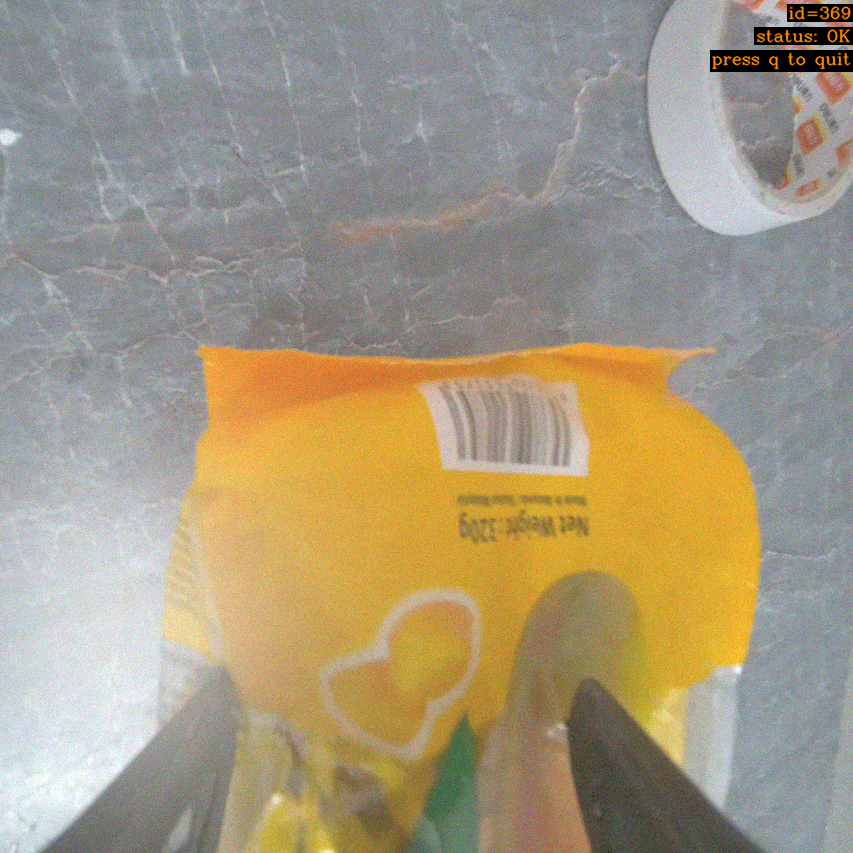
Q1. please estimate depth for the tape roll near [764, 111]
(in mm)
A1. 198

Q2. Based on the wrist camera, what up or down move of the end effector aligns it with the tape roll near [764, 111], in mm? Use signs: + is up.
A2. +108

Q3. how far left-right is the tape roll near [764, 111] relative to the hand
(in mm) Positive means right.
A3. +152

